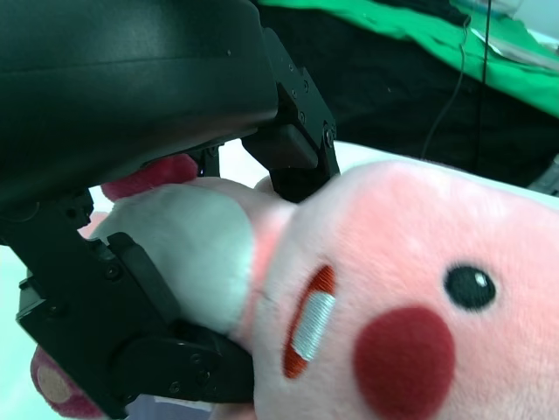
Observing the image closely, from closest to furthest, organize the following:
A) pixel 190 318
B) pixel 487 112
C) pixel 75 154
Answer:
pixel 75 154, pixel 190 318, pixel 487 112

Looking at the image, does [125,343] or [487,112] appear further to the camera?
[487,112]

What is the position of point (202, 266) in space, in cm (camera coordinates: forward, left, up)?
(8.4, 2.0, -1.4)

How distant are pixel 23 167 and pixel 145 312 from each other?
38 millimetres

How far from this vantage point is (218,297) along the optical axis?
0.083 m

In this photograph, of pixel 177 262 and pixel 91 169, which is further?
pixel 177 262

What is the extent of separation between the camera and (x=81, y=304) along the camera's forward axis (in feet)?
0.237

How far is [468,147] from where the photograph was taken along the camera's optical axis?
71.9cm

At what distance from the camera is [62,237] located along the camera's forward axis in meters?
0.069

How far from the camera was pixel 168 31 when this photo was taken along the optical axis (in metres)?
0.063

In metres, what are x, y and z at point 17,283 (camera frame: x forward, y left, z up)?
(0.221, 0.172, -0.048)

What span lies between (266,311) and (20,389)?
0.599 feet

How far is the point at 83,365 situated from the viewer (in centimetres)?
7.4

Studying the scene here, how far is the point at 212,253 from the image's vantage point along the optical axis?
8.5 centimetres

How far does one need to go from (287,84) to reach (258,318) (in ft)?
0.238

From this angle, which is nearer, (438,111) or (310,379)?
(310,379)

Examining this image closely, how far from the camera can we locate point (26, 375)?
18.6cm

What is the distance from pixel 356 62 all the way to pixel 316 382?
685 millimetres

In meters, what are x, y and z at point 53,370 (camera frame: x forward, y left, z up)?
(0.083, 0.056, -0.039)

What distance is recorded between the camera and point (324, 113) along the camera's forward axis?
0.142 m

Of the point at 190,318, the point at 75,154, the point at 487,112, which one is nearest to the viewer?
the point at 75,154

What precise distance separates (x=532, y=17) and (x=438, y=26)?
3.831ft

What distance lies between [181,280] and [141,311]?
0.039 feet
